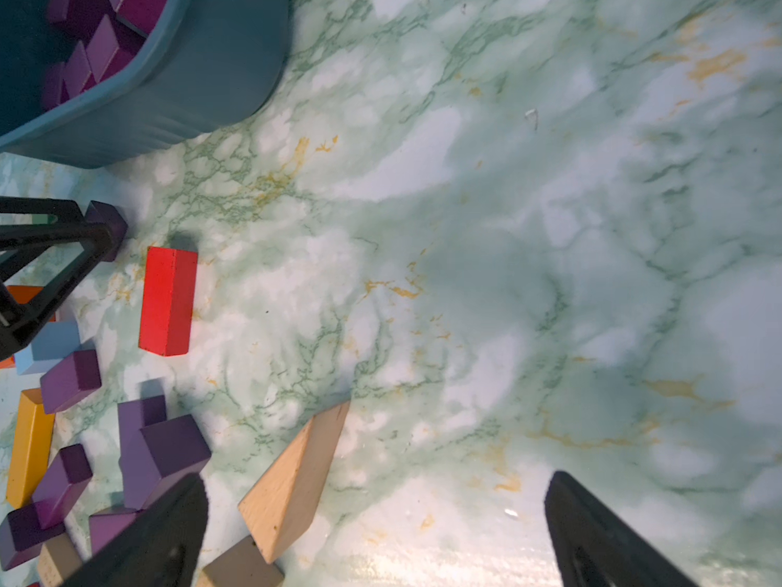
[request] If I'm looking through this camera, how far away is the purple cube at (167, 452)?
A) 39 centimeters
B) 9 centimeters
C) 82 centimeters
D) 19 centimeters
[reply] D
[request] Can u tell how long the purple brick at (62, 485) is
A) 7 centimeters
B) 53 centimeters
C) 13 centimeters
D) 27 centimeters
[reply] A
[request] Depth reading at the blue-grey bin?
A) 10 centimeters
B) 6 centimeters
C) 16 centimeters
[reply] C
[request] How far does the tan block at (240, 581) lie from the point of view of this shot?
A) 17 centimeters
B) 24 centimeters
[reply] A
